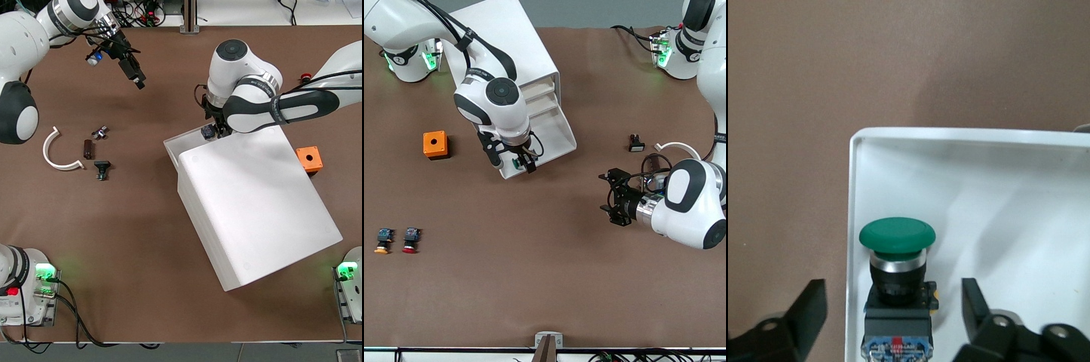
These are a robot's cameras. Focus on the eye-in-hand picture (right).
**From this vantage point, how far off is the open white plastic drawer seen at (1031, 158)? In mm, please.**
Somewhere near 147 millimeters.

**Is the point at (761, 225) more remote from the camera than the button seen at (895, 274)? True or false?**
True

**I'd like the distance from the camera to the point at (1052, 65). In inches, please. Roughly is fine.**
The depth is 9 inches.

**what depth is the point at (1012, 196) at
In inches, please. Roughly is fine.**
The point at (1012, 196) sits about 6 inches away.

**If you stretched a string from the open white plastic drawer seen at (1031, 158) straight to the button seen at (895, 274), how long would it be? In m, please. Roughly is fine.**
About 0.09 meters.

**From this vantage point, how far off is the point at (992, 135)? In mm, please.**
It's roughly 129 millimeters from the lens.

